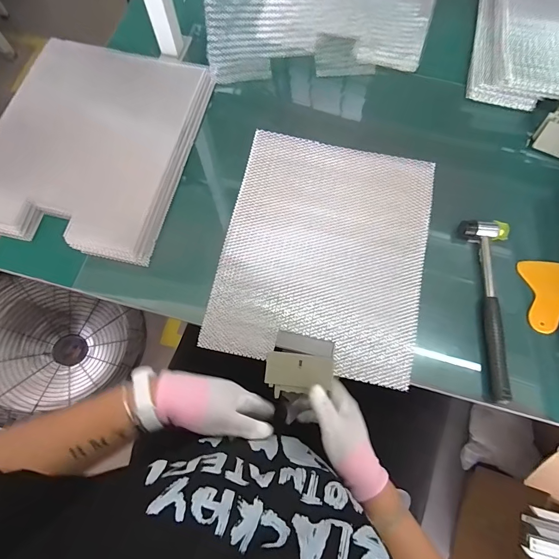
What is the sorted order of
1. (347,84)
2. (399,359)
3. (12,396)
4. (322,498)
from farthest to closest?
(347,84) > (12,396) > (399,359) > (322,498)

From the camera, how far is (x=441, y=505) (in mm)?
1046

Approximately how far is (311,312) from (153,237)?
9.69 inches

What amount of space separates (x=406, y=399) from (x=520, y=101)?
1.736 ft

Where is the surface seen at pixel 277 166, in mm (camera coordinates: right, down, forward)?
(-3, -170, 527)

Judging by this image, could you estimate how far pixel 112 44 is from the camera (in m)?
0.62

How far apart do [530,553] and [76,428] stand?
2.258 feet

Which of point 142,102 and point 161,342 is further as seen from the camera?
point 161,342

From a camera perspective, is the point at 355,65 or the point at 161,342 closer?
the point at 355,65

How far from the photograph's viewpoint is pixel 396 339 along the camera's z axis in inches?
18.13

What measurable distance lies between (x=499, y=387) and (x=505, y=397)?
0.043ft

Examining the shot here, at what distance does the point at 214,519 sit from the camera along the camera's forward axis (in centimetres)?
25.9

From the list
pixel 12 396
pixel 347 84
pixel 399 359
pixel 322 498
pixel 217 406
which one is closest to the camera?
pixel 322 498

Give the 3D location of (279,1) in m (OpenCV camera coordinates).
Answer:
(0.000, -0.453, 0.573)

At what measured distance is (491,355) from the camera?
0.45 meters

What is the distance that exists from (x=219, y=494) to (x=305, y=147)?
0.46m

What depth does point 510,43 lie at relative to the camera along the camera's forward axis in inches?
21.88

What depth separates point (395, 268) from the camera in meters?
0.49

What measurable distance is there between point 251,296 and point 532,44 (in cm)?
58.4

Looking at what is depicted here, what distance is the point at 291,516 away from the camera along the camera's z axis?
29.8 centimetres

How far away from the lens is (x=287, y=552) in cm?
26.4

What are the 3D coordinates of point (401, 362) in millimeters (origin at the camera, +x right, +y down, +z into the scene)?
(156, 106, 451)
